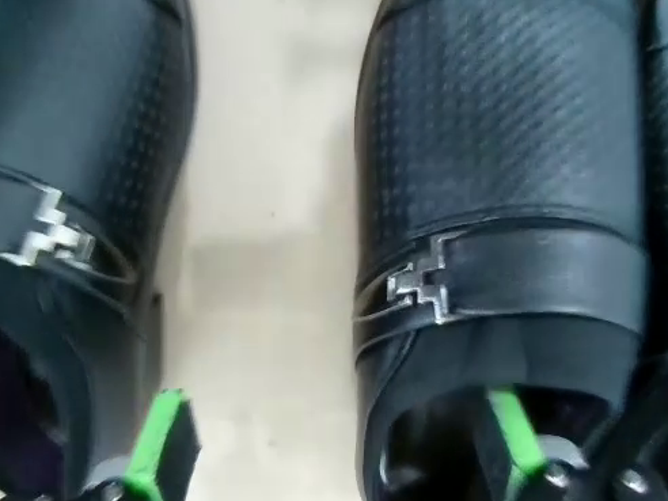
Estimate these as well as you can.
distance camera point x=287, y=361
roughly 22.3 centimetres
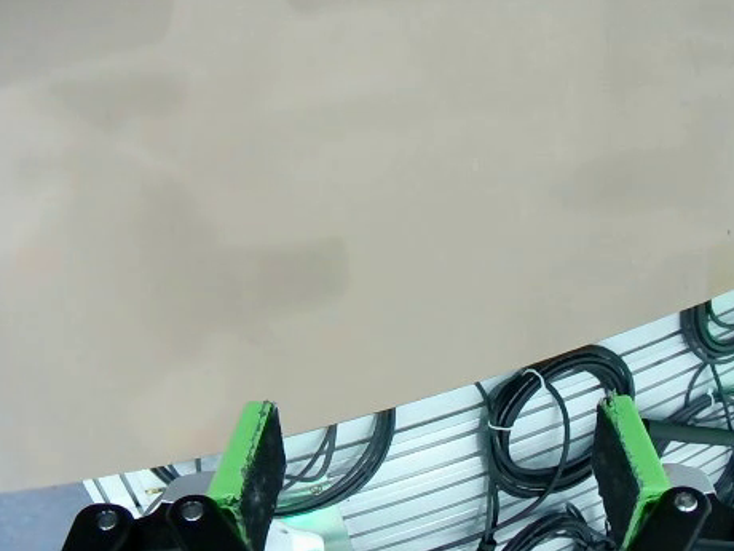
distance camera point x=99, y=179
roughly 28.5 centimetres
